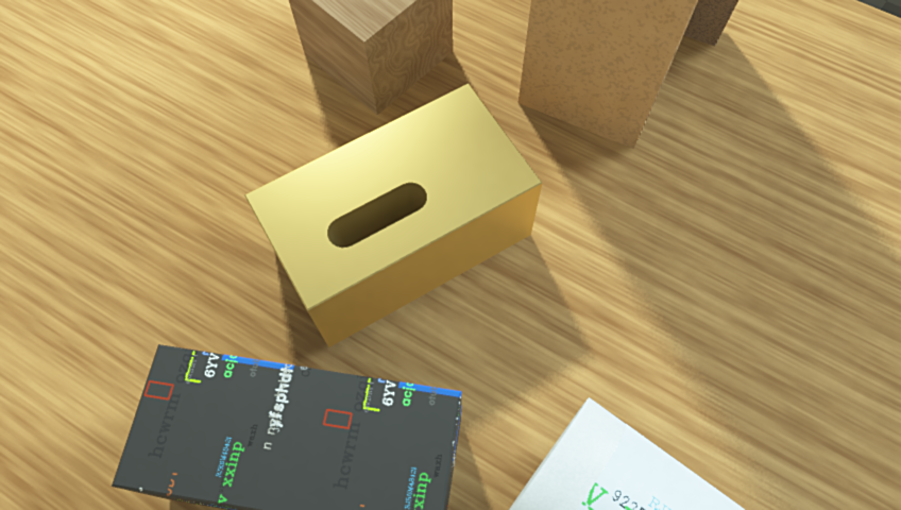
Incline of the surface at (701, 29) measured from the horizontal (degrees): 76 degrees
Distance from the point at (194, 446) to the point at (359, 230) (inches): 4.0 inches
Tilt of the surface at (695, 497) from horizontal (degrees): 41 degrees
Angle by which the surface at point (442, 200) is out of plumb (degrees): 90 degrees
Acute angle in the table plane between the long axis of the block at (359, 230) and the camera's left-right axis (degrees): 31 degrees
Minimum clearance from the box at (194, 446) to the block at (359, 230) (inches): 0.8 inches
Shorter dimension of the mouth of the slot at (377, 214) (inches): 0.5 inches
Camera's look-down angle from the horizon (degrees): 67 degrees
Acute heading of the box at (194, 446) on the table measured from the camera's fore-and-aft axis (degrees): 80 degrees
